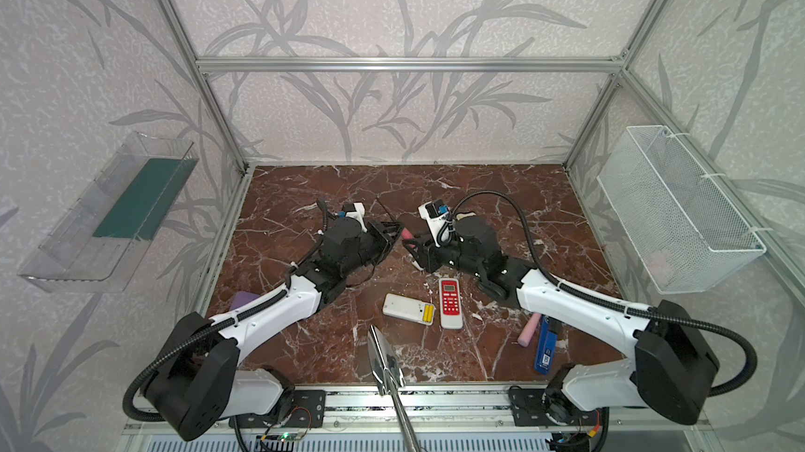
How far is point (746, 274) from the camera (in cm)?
66.3
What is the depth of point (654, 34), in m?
0.89
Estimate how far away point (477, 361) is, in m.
0.83
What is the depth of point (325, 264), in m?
0.66
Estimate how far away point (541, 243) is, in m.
1.04
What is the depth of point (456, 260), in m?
0.70
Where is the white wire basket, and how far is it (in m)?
(689, 235), 0.638 m
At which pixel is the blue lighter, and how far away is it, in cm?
(546, 341), 81.6 cm
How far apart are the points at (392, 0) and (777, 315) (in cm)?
101.8
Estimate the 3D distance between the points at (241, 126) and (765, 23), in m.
1.31
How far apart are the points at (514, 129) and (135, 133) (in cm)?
109.0
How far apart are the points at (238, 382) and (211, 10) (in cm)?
86.3
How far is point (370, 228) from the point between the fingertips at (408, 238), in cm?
11.5
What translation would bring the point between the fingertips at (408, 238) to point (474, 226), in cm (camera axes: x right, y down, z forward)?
11.2, -4.6, -17.5
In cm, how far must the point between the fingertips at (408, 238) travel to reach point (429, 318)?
23.6
